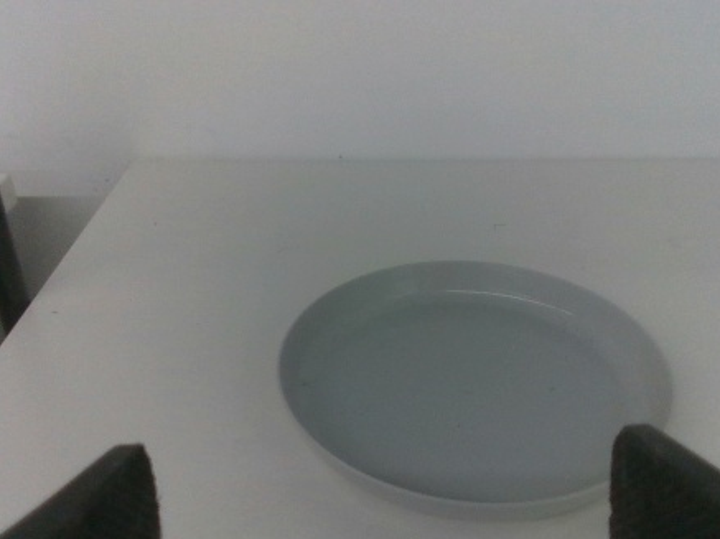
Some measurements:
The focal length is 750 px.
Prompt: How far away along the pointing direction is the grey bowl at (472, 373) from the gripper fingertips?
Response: 24.5 centimeters

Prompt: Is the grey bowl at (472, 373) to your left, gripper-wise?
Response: No

